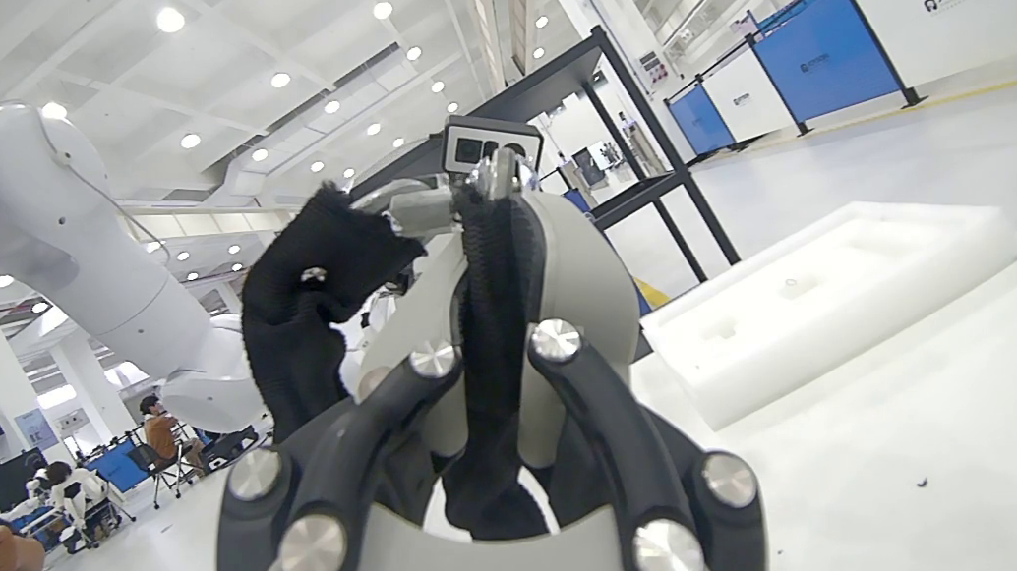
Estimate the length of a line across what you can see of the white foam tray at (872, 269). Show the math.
True size ≈ 29.8 cm
Edges: (677, 376), (979, 207)
Size in the image = √((979 − 677)² + (376 − 207)²) = 346 px
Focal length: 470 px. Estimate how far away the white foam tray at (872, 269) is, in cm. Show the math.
Depth = focal length × true size / size in the image = 470 × 29.8 / 346 = 40.5 cm
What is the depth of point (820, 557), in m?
0.246
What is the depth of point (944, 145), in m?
2.202
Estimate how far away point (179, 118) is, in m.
5.374
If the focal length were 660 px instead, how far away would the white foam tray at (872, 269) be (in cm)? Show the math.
Depth = focal length × true size / size in the image = 660 × 29.8 / 346 = 56.8 cm
